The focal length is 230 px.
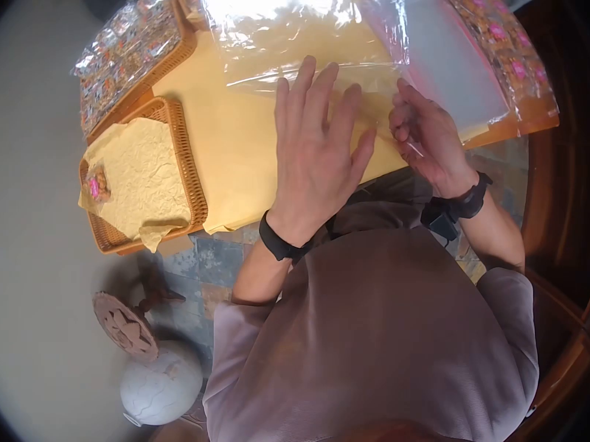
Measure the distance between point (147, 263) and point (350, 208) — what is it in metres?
1.435

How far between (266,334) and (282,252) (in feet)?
0.381

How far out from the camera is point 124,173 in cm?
36.9

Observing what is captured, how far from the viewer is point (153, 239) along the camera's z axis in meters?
0.341

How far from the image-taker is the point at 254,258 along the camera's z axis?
0.289 metres

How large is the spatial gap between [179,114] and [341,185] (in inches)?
12.30

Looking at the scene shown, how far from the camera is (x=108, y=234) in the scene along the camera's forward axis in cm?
42.7

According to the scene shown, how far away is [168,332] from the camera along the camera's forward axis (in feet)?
4.761

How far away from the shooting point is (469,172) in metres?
0.196

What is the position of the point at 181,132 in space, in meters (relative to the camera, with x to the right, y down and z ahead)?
(-0.193, -0.150, 0.330)

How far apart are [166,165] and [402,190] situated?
54.3 centimetres

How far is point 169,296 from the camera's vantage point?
136.9cm

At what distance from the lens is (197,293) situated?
1.331 metres

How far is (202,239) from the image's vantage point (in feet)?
3.997

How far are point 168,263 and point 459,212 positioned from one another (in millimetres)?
1524

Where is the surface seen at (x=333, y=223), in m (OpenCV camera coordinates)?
(0.085, 0.006, 0.500)

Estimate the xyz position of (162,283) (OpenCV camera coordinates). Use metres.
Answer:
(-0.925, 0.447, 1.354)
